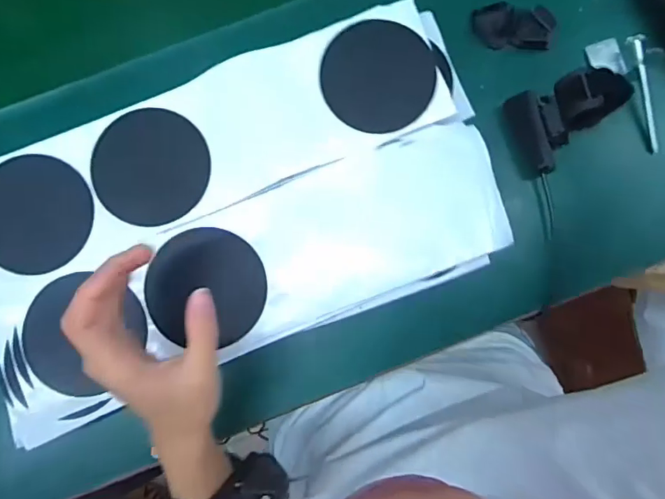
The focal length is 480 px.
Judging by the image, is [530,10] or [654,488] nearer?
[654,488]

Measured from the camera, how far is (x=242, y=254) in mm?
391

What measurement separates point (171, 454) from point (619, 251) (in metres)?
0.427

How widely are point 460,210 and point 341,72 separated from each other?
0.495 feet

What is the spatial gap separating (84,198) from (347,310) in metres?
0.229

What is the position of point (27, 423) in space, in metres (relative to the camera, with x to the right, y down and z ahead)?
(-0.240, 0.138, 0.403)

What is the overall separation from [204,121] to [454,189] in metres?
0.209

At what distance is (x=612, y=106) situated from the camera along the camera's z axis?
0.373m

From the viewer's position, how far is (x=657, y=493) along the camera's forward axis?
0.182 meters

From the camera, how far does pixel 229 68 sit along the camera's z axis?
39.7cm

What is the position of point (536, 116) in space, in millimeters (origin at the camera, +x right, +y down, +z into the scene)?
(173, -113, 398)

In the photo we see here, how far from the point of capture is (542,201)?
420 millimetres

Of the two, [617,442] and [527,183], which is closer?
[617,442]

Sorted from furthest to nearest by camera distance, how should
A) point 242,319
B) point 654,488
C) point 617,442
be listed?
point 242,319
point 617,442
point 654,488

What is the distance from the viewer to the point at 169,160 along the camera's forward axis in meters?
0.400

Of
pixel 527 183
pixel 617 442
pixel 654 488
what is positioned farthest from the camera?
pixel 527 183

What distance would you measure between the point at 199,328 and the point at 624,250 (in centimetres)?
39.4

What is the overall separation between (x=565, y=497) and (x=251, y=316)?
0.823 ft

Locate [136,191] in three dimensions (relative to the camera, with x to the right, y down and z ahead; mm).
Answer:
(-157, -47, 403)

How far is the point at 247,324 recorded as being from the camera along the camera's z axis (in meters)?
0.388

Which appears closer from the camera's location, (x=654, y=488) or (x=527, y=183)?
(x=654, y=488)

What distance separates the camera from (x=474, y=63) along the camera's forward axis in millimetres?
448

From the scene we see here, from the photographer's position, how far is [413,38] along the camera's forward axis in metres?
0.399
